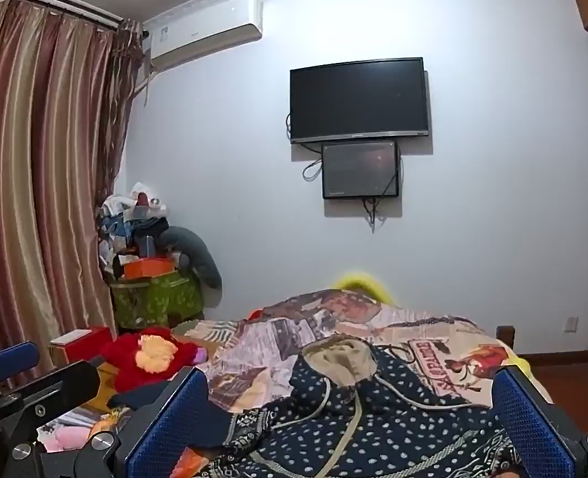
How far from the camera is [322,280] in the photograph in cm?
190.4

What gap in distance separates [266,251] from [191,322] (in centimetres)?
68.9

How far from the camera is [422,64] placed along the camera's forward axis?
1.54 m

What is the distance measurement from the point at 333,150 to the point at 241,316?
1153 mm

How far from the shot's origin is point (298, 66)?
1831 millimetres

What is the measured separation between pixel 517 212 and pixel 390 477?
1.60 metres

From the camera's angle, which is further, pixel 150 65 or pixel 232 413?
pixel 150 65

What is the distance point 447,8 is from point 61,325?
2.88 m

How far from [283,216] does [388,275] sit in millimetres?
678

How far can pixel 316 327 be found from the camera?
97.8cm

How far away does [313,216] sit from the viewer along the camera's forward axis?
1.88m

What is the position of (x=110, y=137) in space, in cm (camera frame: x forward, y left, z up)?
(210.1, 133.0, 73.6)

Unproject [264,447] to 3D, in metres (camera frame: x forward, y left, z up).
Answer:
(0.521, 0.065, -0.365)

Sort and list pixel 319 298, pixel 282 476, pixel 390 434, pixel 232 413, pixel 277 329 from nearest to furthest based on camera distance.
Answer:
pixel 282 476 → pixel 390 434 → pixel 232 413 → pixel 277 329 → pixel 319 298

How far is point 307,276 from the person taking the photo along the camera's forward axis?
193.1 cm

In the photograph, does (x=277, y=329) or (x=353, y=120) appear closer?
(x=277, y=329)

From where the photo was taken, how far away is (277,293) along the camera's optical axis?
2.01 meters

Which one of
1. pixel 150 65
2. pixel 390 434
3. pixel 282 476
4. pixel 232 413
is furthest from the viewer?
pixel 150 65

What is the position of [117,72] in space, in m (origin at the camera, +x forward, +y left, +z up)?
(2.026, 1.333, 1.221)

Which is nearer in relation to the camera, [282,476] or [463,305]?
[282,476]

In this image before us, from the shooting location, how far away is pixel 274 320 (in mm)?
1030

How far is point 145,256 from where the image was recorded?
5.854ft

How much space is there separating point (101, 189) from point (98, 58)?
970mm
